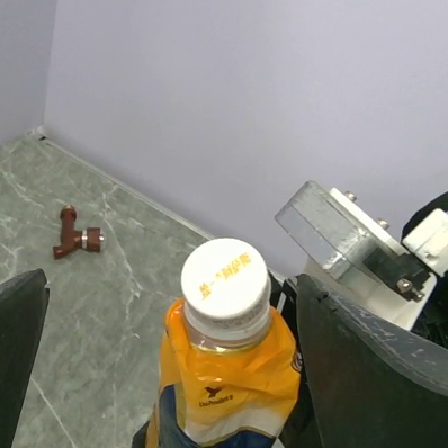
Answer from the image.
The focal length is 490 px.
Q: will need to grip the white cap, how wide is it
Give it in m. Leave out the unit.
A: 0.029
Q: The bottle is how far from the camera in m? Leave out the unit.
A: 0.168
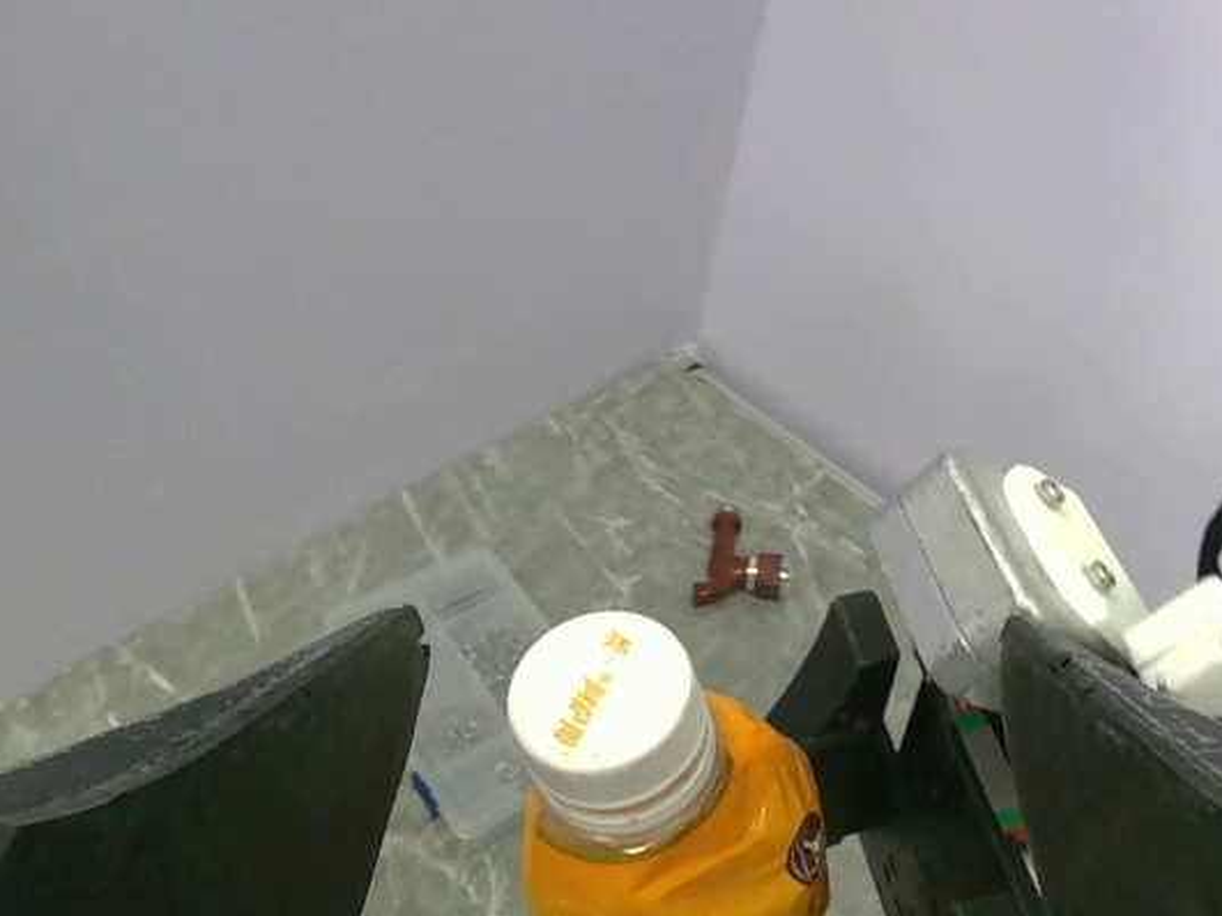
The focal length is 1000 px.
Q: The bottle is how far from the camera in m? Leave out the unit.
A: 0.164
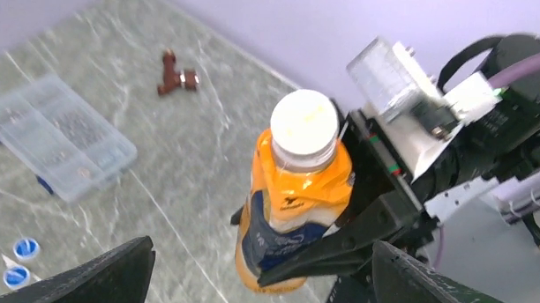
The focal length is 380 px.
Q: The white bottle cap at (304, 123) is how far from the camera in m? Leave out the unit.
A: 0.168
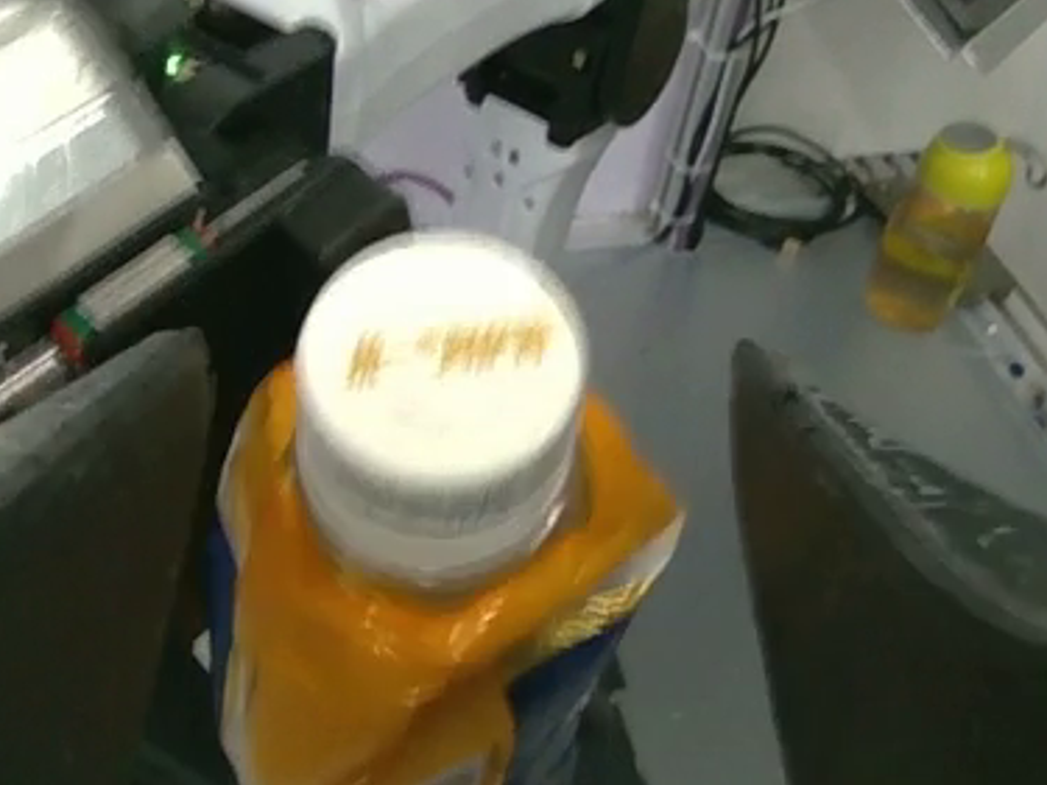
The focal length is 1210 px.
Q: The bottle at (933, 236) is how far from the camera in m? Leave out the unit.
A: 0.937
